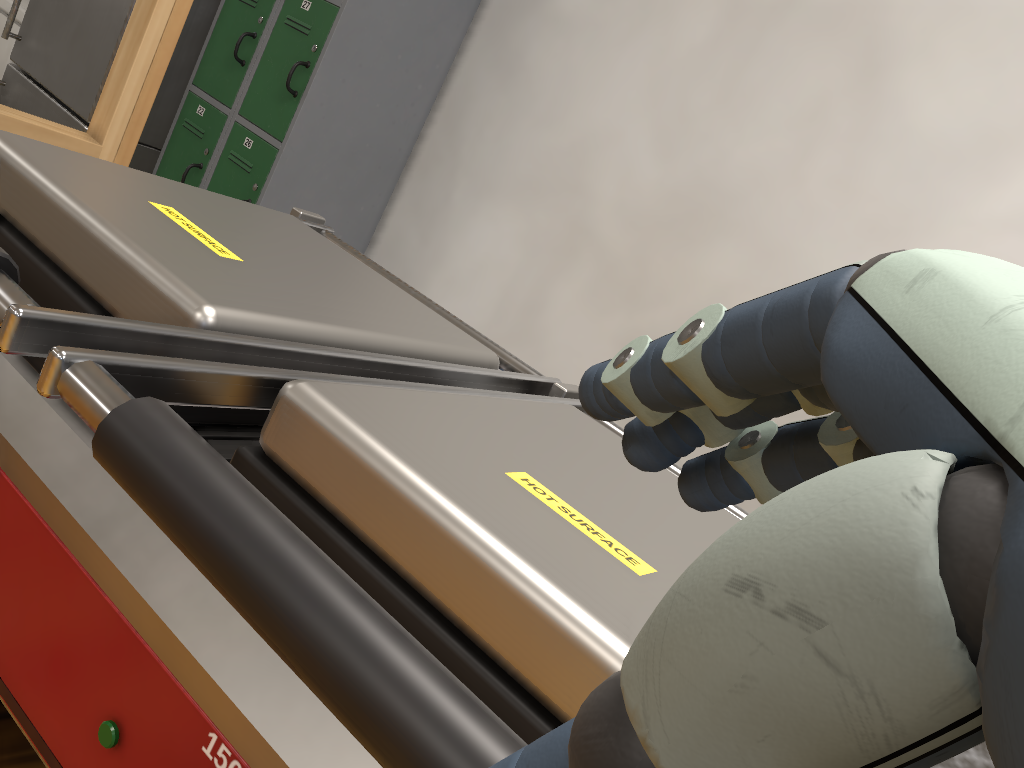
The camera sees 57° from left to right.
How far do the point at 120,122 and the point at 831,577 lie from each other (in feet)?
7.557

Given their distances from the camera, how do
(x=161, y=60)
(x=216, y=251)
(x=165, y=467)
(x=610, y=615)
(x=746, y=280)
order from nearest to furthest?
1. (x=165, y=467)
2. (x=610, y=615)
3. (x=216, y=251)
4. (x=161, y=60)
5. (x=746, y=280)

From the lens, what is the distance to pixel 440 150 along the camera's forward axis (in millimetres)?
2973

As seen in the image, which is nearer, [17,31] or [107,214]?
[107,214]

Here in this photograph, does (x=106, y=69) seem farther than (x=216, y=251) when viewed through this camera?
Yes

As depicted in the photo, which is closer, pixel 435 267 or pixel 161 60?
pixel 161 60

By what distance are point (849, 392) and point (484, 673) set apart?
231 mm

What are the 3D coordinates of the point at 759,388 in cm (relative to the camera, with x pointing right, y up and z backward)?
(3.7, -0.1, -14.0)

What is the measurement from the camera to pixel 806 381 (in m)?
0.132

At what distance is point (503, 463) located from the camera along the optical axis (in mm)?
394

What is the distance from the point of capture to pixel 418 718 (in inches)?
8.48

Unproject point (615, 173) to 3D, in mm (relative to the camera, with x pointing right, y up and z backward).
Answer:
(281, 572, -2566)

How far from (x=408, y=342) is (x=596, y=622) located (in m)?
0.252

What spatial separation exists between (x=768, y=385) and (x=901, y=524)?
6.4 cm

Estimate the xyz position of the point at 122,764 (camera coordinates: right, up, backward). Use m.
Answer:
(-0.143, -0.140, -0.347)

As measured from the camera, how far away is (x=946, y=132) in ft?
6.752

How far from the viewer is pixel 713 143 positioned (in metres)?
2.397

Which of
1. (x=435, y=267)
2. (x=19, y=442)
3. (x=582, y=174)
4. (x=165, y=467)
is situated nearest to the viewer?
(x=165, y=467)

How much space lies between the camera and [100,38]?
299.7 cm

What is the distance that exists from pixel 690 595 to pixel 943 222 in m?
2.190

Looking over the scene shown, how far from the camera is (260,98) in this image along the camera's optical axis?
281.7 centimetres

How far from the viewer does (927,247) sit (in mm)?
2056

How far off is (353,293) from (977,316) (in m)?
0.482
